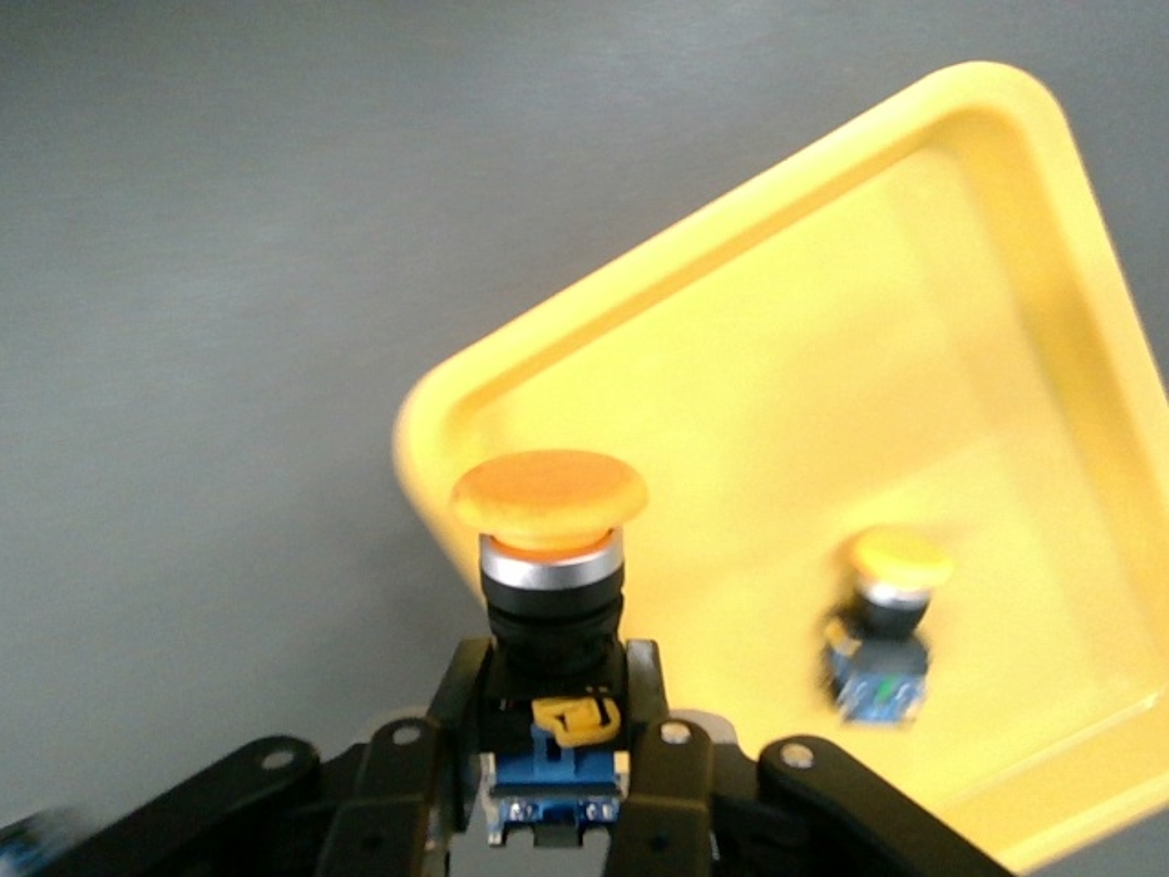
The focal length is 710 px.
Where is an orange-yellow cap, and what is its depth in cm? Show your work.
Location: (541, 501)
Edges: (452, 501), (645, 501)
Apparent size = 645 - 452 = 193 px
Physical size: about 3.9 cm
Depth = focal length * physical size / apparent size = 710 * 3.9 / 193 = 14.3 cm
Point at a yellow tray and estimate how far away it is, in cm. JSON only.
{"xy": [890, 333], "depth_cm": 28.5}
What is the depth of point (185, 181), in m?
0.262
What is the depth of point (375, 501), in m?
0.297
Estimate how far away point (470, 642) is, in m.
0.158
